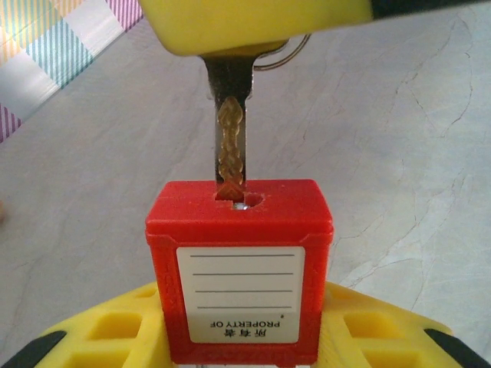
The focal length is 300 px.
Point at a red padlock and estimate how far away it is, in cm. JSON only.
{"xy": [239, 261], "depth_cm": 6.3}
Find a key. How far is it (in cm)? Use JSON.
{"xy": [231, 146], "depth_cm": 6.7}
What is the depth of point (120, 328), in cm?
7.2
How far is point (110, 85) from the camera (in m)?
0.503
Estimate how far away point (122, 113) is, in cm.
44.9
